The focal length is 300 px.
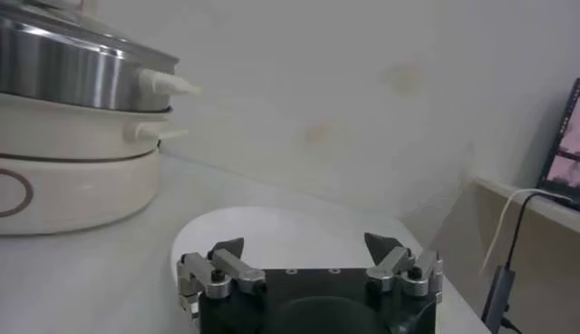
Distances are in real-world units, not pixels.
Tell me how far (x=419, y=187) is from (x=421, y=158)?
71mm

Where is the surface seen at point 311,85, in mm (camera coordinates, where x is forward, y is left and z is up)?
(677, -43, 196)

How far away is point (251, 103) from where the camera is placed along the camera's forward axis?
69.3cm

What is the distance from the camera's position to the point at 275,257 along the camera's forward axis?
0.399 m

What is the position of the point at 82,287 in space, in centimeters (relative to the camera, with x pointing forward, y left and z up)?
(27.5, 19.5, -10.7)

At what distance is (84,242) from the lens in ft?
1.096

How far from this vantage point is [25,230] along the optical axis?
31.0 cm

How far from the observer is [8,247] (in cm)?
29.8

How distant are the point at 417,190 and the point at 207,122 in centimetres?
52.7

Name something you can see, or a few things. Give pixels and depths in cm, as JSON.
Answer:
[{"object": "steamer", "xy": [73, 73], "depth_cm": 28.7}]

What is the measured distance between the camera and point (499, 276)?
50.4cm

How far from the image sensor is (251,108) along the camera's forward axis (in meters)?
0.695

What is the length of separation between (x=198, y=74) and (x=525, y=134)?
770 mm

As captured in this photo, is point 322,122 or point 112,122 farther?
point 322,122

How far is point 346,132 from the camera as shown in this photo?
69.6 cm

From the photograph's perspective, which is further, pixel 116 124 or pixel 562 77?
pixel 562 77

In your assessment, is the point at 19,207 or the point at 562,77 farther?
the point at 562,77

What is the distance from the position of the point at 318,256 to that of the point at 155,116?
11.40 inches
